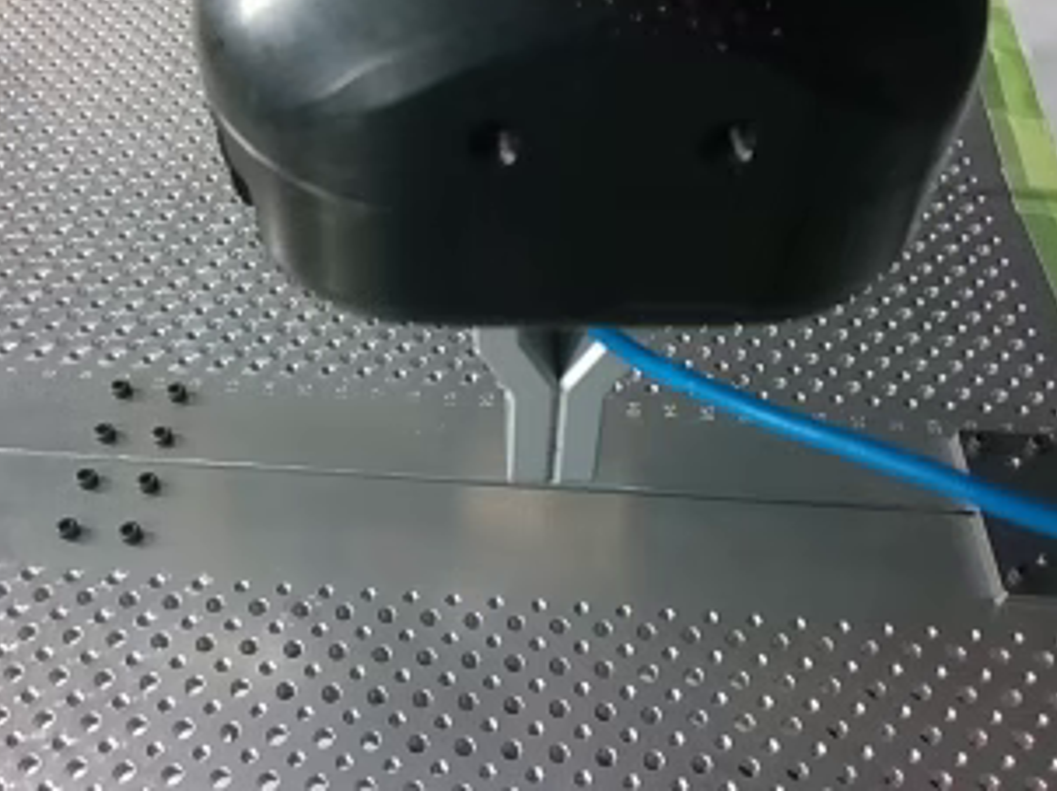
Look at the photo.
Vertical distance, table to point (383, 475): 0 cm.
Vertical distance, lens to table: 44 cm.
